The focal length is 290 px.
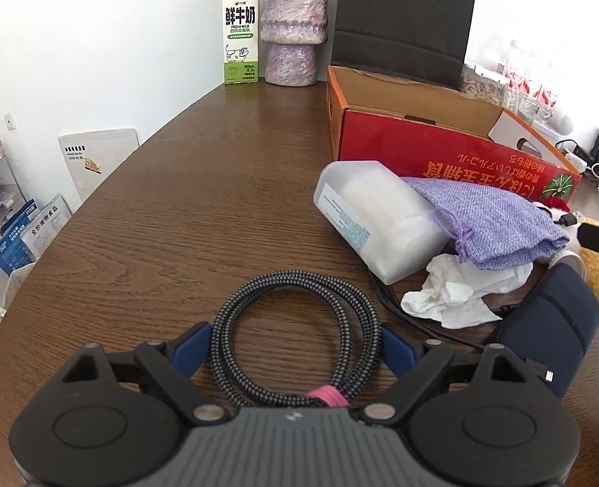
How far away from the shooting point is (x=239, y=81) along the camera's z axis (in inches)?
21.77

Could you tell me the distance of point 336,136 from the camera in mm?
276

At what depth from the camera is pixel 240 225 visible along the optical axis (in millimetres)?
228

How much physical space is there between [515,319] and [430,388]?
12.7 cm

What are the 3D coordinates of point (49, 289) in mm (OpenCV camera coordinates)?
(-201, 35, 169)

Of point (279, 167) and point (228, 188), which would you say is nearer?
point (228, 188)

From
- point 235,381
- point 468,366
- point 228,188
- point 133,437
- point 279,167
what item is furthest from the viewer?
point 279,167

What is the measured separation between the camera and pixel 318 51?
51.8 cm

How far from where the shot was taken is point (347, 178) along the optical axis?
190 millimetres

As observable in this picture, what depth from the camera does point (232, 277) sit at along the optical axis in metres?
0.19

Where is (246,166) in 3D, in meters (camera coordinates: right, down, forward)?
(-0.055, -0.080, 0.294)

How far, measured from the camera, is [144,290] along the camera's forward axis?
0.585 ft

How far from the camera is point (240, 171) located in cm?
28.6

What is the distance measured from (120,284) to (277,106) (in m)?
0.37

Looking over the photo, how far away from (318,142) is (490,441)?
34.7cm

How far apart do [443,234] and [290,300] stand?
0.344 feet

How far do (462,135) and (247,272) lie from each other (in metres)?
0.23

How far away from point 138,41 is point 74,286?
75.1cm

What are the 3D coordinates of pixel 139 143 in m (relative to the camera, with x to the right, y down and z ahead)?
(-0.515, -0.327, 0.804)

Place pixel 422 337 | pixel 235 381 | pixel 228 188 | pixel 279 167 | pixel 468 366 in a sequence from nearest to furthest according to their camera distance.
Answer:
pixel 468 366
pixel 235 381
pixel 422 337
pixel 228 188
pixel 279 167

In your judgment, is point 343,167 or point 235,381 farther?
point 343,167

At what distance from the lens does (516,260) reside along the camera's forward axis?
0.14m

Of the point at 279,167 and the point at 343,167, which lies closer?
the point at 343,167
